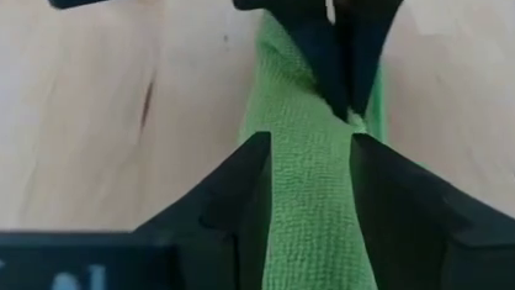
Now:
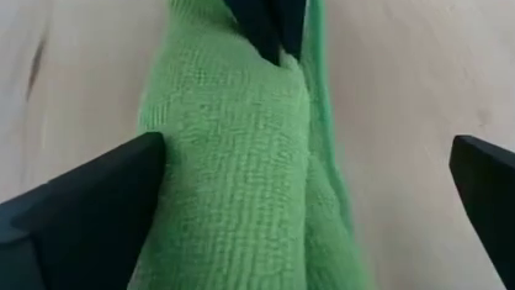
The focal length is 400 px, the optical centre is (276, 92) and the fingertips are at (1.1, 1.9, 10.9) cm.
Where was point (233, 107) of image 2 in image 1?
[321, 159]
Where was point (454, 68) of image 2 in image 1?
[492, 129]
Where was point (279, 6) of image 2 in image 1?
[354, 76]
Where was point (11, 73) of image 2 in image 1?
[128, 108]
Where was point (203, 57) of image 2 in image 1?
[293, 114]
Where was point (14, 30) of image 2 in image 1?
[129, 72]
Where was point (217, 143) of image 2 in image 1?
[311, 185]
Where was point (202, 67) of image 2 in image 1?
[293, 122]
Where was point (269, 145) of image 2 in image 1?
[349, 190]
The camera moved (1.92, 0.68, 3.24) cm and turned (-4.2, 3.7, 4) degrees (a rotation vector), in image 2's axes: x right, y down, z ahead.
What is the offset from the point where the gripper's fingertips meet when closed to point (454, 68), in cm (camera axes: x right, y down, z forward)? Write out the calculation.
In image 1: (492, 129)
Lens distortion: small
Corrected for the turn = (492, 129) rotated by (4.2, -3.7, -4) degrees = (460, 85)
Parallax in y = 85 - 68 = 17 px
Pixels from centre = 85 - 92 = -7 px
Depth = (focal length · move down - pixels from centre · move ahead) / parallax = (400 · 0.68 - (-7) · 3.24) / 17 = (272 - (-22.68)) / 17 = 294.68 / 17 = 17.3 cm
Right of the camera = (x - centre x) · depth / focal length = (454 - 276) · 17.3 / 400 = 7.7 cm
Down from the camera = (y - centre y) · depth / focal length = (68 - 92) · 17.3 / 400 = -1.0 cm
From the fingertips = (right, down, depth) - fingertips = (7.7, -1.0, 17.3) - (1.1, 1.9, 10.9) = (6.6, -2.9, 6.4) cm
If I closed now, would that point be between the fingertips? no
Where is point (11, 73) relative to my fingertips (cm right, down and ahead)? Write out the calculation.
In image 1: (128, 108)
Lens distortion: small
Corrected for the turn = (128, 108) rotated by (4.2, -3.7, -4) degrees = (99, 90)
Parallax in x = 99 - 11 = 88 px
Pixels from centre = 99 - 276 = -177 px
Depth = (focal length · move right - pixels from centre · move ahead) / parallax = (400 · 1.92 - (-177) · 3.24) / 88 = (768 - (-573.48)) / 88 = 1341.48 / 88 = 15.2 cm
Right of the camera = (x - centre x) · depth / focal length = (11 - 276) · 15.2 / 400 = -10.1 cm
Down from the camera = (y - centre y) · depth / focal length = (73 - 92) · 15.2 / 400 = -0.7 cm
From the fingertips = (right, down, depth) - fingertips = (-10.1, -0.7, 15.2) - (1.1, 1.9, 10.9) = (-11.2, -2.6, 4.3) cm
If I closed now, would that point be between the fingertips? no
